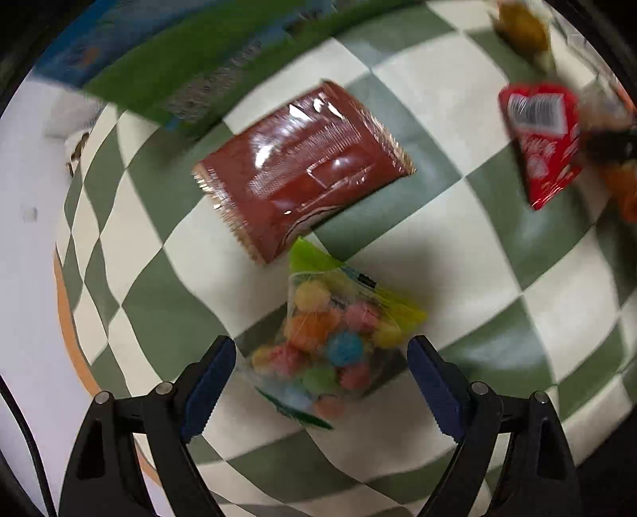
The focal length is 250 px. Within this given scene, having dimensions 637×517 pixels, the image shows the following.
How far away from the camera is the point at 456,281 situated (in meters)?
0.13

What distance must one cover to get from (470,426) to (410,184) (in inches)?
4.96

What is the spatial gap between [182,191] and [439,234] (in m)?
0.18

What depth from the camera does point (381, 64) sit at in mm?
121

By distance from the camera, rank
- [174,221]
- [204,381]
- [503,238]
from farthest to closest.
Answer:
1. [174,221]
2. [503,238]
3. [204,381]

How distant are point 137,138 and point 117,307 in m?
0.17

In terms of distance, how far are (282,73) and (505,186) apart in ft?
0.56

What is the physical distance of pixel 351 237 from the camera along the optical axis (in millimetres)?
140

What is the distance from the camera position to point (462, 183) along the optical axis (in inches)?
4.81

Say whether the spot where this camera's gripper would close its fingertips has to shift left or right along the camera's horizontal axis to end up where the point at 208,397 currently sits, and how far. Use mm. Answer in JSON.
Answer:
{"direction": "left", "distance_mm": 42}

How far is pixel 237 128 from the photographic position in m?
0.14

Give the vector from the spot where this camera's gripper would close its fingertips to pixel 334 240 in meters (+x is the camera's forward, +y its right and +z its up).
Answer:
(0.012, 0.010, 0.050)

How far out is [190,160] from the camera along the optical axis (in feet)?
0.50

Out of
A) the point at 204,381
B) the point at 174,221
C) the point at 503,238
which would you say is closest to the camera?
the point at 204,381

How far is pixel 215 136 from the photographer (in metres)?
0.15

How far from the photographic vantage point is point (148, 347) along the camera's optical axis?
177 millimetres

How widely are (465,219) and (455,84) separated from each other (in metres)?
0.10

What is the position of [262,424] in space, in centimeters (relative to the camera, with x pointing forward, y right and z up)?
(16.1, -4.5, -12.8)

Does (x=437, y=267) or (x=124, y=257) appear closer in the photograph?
(x=437, y=267)

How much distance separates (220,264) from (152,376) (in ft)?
0.48

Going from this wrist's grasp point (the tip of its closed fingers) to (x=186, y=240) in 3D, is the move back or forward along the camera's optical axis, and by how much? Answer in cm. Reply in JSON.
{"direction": "forward", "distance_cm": 2.8}

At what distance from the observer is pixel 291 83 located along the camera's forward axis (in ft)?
0.44

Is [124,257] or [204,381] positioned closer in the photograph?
[204,381]

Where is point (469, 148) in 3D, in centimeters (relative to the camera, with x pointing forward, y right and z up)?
(11.8, 9.5, 7.5)

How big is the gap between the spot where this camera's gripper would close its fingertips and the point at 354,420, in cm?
8.0

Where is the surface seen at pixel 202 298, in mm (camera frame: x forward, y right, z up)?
(160, -84, -23)

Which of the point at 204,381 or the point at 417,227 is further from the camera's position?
the point at 417,227
